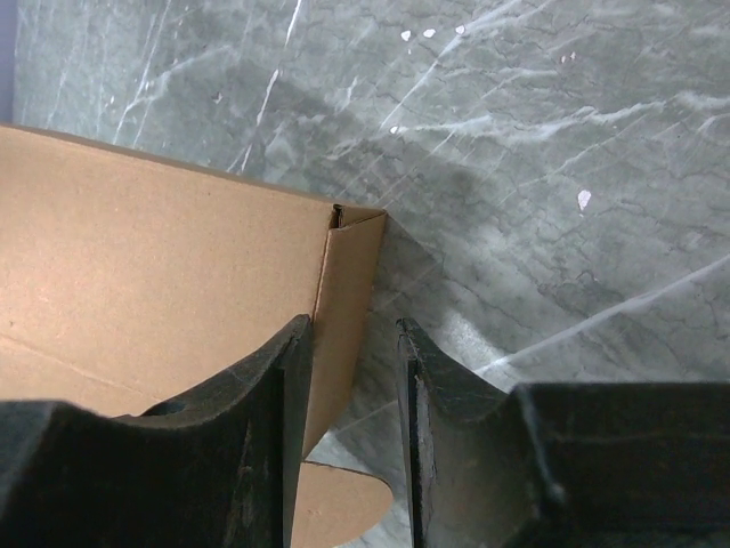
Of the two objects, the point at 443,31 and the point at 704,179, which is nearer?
the point at 704,179

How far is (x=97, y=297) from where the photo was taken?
7.32 inches

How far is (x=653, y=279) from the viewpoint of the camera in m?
0.125

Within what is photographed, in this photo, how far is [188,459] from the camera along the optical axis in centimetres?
5.4

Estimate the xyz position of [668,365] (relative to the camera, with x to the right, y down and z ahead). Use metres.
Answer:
(0.083, 0.027, 0.125)

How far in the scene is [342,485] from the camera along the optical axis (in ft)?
0.706

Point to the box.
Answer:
(148,251)

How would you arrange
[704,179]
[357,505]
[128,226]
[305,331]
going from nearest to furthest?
[704,179], [305,331], [128,226], [357,505]

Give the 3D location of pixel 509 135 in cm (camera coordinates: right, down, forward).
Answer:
(4.5, -4.5, 14.9)

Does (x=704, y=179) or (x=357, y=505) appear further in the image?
(x=357, y=505)

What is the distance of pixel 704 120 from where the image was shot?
114 millimetres

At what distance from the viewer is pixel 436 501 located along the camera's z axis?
0.074 m

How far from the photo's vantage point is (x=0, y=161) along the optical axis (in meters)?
0.187

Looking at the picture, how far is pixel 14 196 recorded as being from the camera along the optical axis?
0.620 ft

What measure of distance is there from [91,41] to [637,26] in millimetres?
429

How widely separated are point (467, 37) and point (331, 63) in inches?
2.69

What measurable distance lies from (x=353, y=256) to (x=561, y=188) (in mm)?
73

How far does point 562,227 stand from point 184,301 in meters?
0.138
